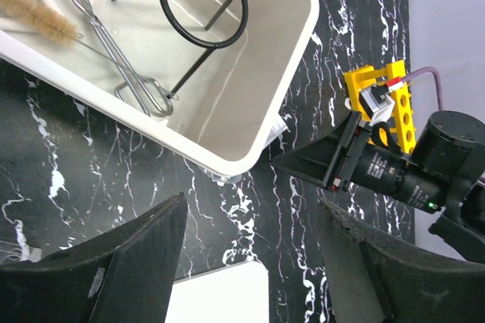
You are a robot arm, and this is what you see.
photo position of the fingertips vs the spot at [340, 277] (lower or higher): higher
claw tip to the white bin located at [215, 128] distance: 179 mm
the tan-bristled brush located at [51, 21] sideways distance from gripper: 183 mm to the left
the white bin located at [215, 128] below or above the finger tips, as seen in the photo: above
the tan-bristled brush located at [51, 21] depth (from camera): 264 mm
